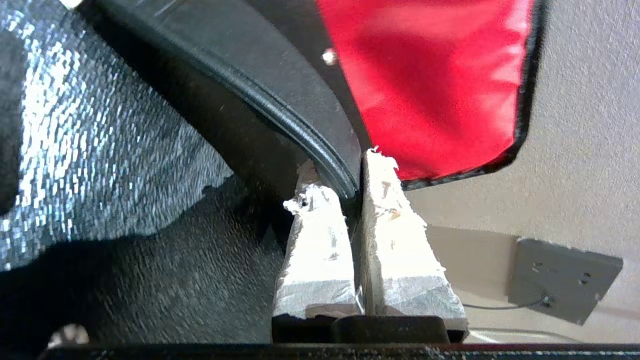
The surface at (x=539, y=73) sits 0.23 m from the camera.
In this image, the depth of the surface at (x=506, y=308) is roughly 0.51 m.
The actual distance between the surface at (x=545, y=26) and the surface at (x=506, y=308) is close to 0.45 m.
